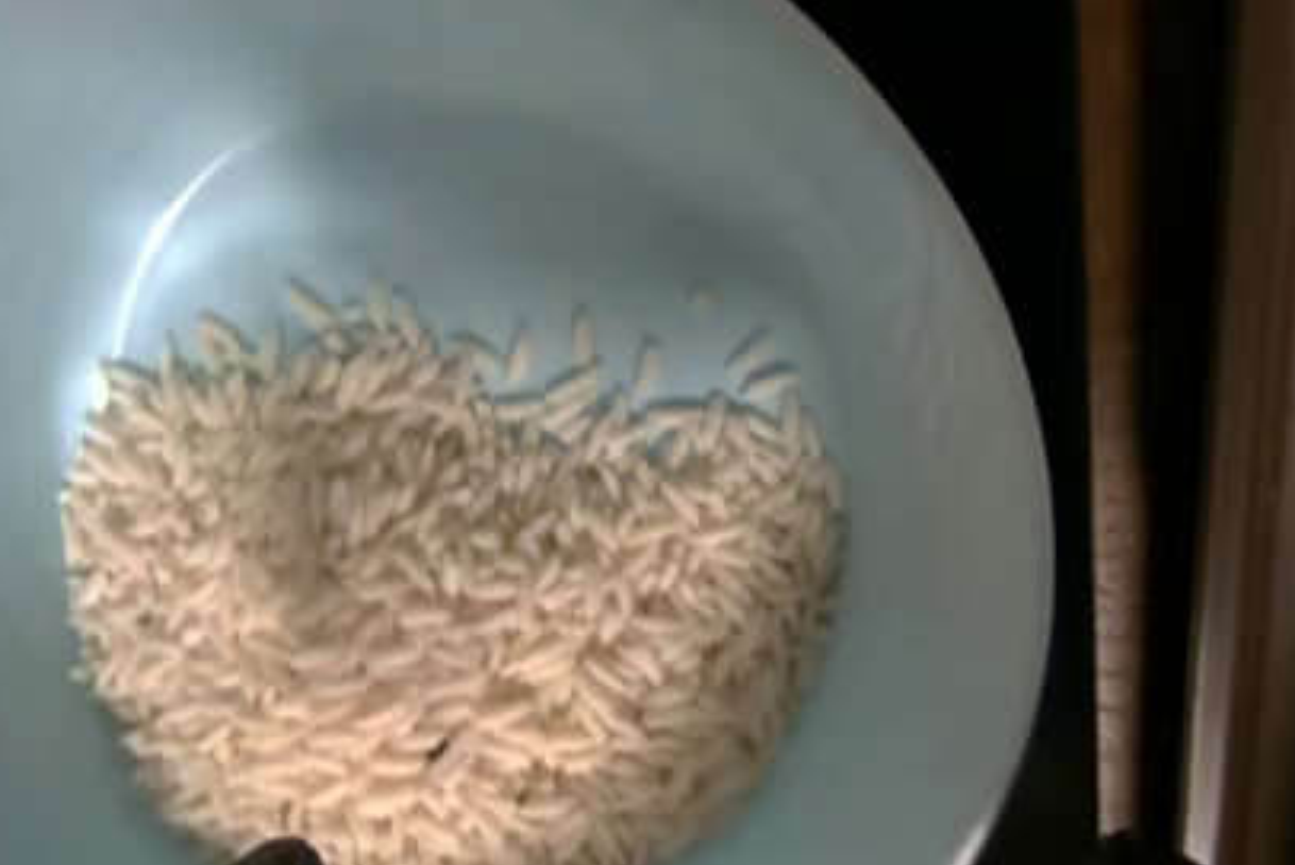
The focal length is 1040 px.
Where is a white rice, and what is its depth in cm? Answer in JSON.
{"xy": [448, 604], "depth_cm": 11.7}
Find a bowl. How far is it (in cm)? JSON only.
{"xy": [30, 142], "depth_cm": 9.9}
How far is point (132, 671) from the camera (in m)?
0.12
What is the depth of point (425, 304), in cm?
11.8
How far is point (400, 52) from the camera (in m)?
0.11
